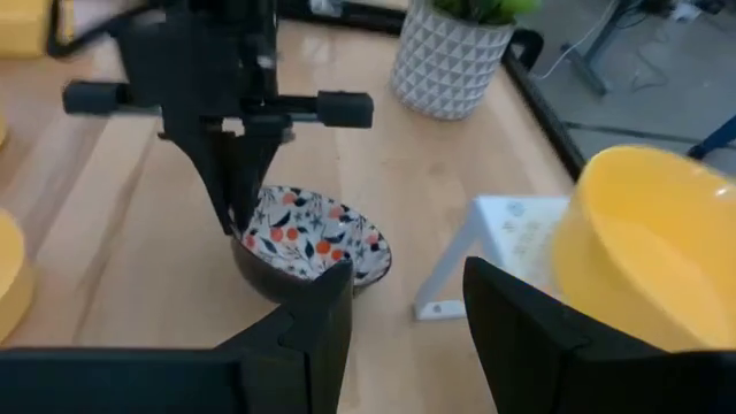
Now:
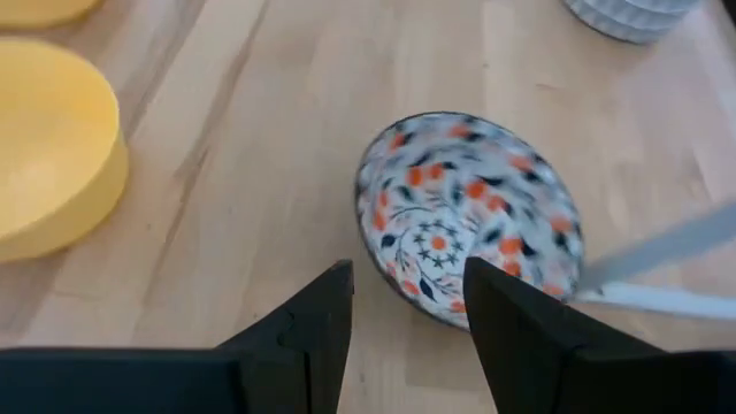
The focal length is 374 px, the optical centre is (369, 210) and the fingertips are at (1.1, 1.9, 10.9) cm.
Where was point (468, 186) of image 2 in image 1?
[316, 245]
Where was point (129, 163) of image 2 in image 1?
[34, 282]
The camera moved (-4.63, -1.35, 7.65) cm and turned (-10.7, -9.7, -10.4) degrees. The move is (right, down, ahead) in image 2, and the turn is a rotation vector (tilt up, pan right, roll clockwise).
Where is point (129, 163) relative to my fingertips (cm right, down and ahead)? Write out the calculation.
Match in image 1: (34, 282)
Lens distortion: small
Without the rotation = (34, 282) rotated by (10.7, 9.7, 10.4) degrees = (134, 159)
Shift in x = 134 - 129 = 5 px, too small to triangulate
Depth by eye ~ 22.5 cm
Right of the camera ~ -14.6 cm
Down from the camera ~ -2.8 cm
From the fingertips = (right, down, depth) - fingertips = (-14.6, -2.8, 22.5) - (1.1, 1.9, 10.9) = (-15.7, -4.7, 11.6) cm
Between the fingers? no
